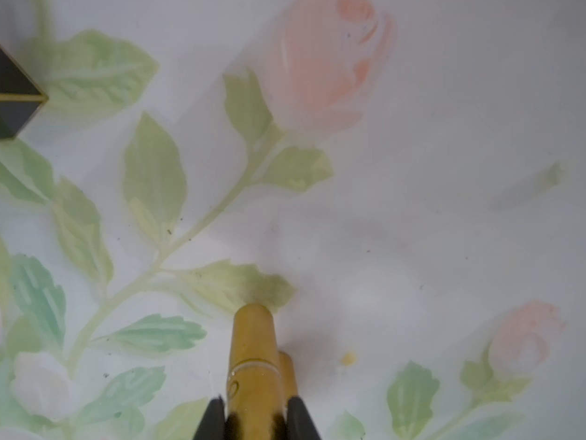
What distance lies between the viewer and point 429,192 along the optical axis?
5.53 inches

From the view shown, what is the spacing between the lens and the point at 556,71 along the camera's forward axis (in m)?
0.13

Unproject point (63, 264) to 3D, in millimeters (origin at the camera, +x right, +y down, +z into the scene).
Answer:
(-104, 19, 129)

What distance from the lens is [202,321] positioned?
14.7 cm

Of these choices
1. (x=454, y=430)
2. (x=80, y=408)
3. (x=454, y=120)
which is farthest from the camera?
(x=454, y=430)

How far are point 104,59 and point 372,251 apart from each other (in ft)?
0.42

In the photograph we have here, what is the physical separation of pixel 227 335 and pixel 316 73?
116 mm

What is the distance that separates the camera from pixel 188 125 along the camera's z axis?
0.12 m

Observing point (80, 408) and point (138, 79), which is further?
point (80, 408)

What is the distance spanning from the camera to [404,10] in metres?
0.12

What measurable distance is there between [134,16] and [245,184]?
6.7cm

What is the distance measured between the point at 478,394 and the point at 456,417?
0.02 m

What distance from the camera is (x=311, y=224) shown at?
138 mm

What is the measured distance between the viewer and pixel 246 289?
5.68 inches

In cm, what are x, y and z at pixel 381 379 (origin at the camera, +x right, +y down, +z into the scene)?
(4.6, 8.0, 17.2)

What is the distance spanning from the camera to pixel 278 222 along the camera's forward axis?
5.35 inches

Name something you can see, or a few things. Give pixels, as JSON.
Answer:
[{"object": "gold bullet-shaped lipstick", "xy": [251, 347]}]

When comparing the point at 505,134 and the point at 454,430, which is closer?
the point at 505,134
